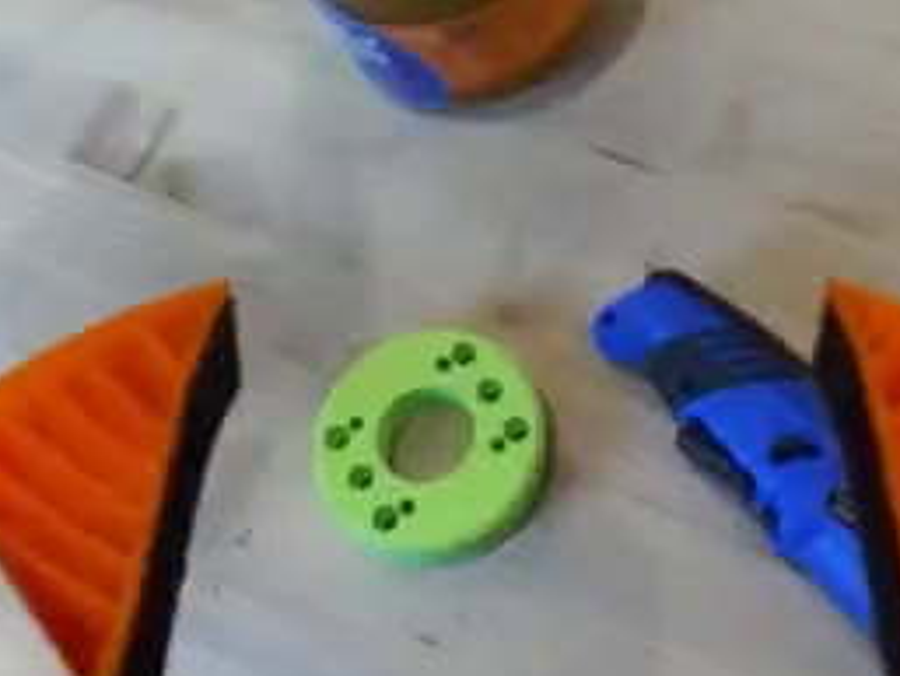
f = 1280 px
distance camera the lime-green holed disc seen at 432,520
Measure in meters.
0.46 m
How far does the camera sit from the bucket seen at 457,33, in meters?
0.52 m
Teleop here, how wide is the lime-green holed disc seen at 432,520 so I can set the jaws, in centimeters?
9 cm
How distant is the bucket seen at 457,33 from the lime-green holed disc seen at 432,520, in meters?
0.19 m
